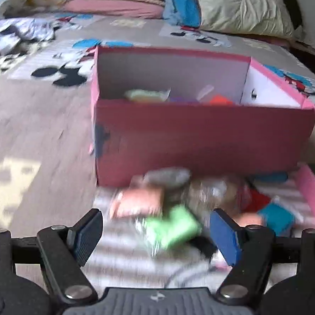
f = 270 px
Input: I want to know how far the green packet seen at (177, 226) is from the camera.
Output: 242 millimeters
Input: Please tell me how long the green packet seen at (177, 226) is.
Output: 53 millimeters
